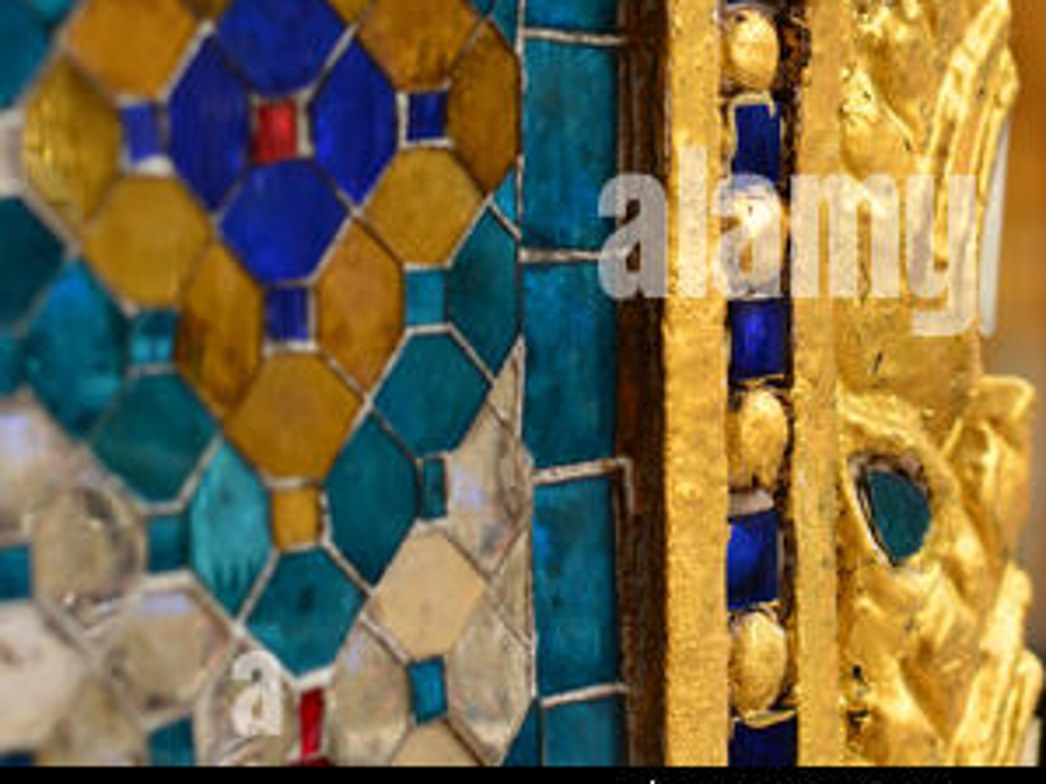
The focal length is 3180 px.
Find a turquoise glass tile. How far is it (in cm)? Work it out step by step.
Pixel: (575, 586)
Endpoints: (575, 481), (575, 687)
Size in pixels = 687 - 481 = 206 px
Real size ~ 3.9 cm
Depth = focal length * real size / size in pixels = 3180 * 3.9 / 206 = 60.2 cm
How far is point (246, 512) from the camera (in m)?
0.549
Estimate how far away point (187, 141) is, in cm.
53.7
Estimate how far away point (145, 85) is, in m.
0.530
